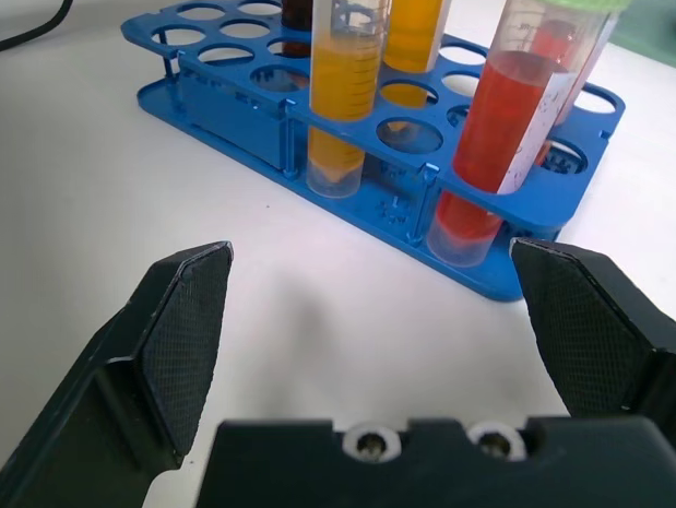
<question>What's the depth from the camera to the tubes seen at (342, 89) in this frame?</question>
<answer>Looks like 0.180m.</answer>
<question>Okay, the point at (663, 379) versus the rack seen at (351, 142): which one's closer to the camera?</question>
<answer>The point at (663, 379) is the nearer one.</answer>
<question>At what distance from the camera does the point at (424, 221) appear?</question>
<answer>That's 0.190m.</answer>
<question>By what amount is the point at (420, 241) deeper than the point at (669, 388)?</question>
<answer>The point at (420, 241) sits 0.136m further back.</answer>
